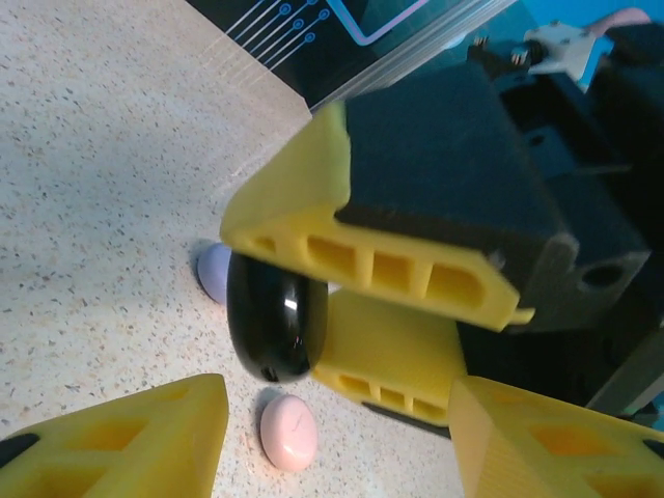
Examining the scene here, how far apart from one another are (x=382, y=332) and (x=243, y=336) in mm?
51

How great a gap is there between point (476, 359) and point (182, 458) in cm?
8.4

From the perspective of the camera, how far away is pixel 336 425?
34.7cm

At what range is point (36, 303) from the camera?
185 mm

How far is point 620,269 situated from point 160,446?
0.252 feet

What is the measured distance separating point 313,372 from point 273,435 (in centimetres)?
15.7

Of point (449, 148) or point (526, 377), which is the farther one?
point (526, 377)

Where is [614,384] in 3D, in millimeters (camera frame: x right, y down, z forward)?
(56, 27, 80)

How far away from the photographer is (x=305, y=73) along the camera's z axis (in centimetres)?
71.4

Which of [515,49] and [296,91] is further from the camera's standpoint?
[296,91]

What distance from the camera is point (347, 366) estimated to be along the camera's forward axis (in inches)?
4.71

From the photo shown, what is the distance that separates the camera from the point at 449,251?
6.6 centimetres

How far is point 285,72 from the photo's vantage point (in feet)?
2.275

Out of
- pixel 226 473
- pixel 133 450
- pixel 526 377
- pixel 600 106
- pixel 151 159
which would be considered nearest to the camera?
pixel 133 450

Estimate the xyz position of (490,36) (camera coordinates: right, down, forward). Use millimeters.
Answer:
(276, -369, 698)

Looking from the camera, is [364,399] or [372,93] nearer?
[372,93]

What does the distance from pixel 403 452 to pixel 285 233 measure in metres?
0.423

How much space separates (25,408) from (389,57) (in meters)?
0.755

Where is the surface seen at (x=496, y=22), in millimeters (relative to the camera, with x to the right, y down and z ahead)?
(286, -392, 694)

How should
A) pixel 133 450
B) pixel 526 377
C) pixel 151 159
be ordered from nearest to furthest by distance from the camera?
1. pixel 133 450
2. pixel 526 377
3. pixel 151 159

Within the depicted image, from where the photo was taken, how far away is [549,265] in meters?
0.061

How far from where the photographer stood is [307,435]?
27.4cm

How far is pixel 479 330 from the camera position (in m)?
0.125
